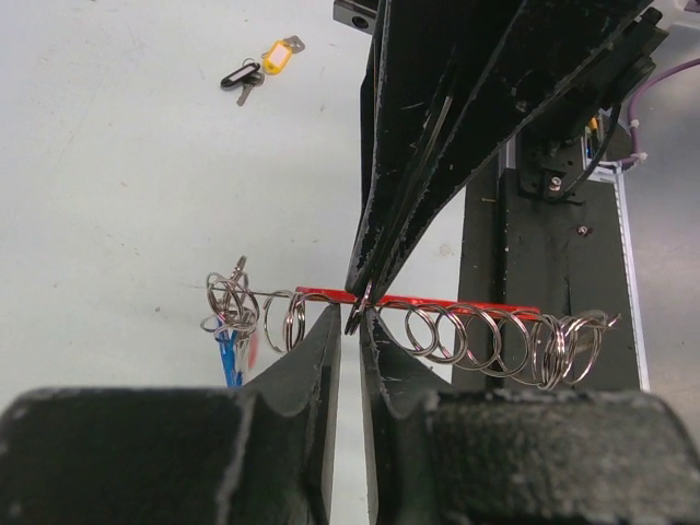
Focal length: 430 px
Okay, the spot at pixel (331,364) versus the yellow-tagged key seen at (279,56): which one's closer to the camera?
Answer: spot at pixel (331,364)
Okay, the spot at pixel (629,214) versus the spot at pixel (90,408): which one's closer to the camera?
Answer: spot at pixel (90,408)
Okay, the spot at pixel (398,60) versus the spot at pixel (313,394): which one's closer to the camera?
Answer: spot at pixel (313,394)
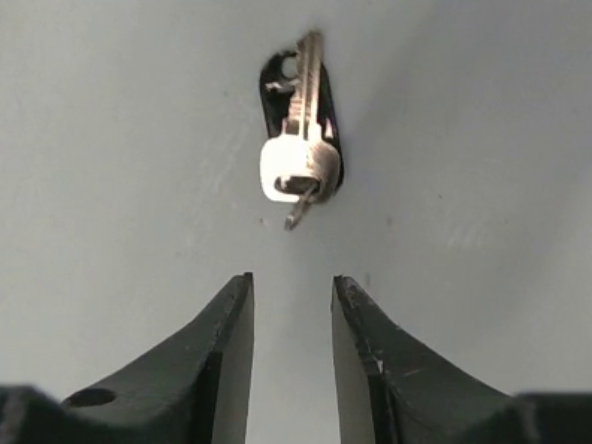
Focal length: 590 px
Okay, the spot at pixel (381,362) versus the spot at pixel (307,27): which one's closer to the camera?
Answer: spot at pixel (381,362)
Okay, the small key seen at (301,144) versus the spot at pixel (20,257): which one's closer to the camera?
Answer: small key seen at (301,144)
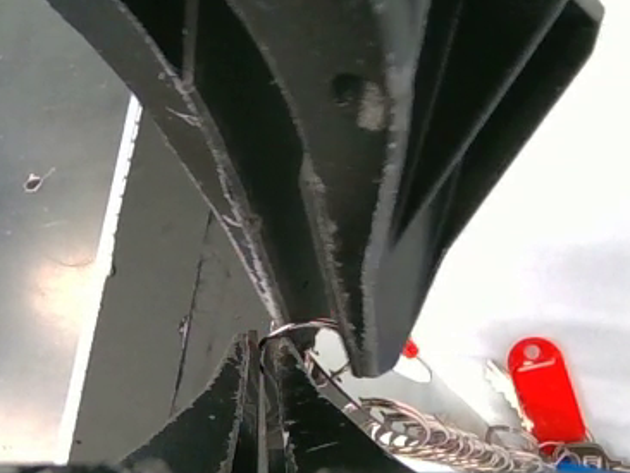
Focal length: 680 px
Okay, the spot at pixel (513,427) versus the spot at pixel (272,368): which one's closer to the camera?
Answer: spot at pixel (272,368)
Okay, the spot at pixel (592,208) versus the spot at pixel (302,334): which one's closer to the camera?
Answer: spot at pixel (302,334)
